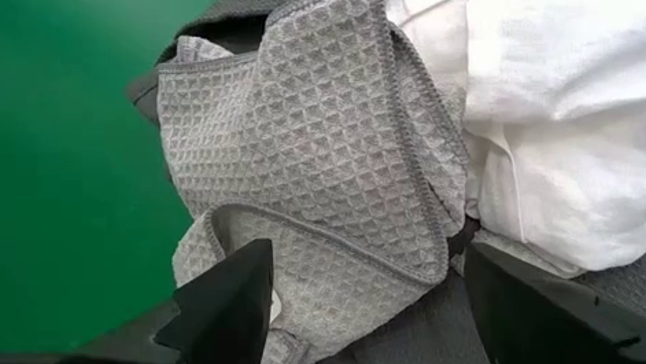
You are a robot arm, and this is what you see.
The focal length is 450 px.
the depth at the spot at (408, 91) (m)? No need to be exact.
0.17
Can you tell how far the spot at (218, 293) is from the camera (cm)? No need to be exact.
8
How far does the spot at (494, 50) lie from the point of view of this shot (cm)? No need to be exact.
16
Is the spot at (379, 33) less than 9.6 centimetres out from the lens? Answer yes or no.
no
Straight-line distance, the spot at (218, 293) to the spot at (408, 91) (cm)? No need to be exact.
12
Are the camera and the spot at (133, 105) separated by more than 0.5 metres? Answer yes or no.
no
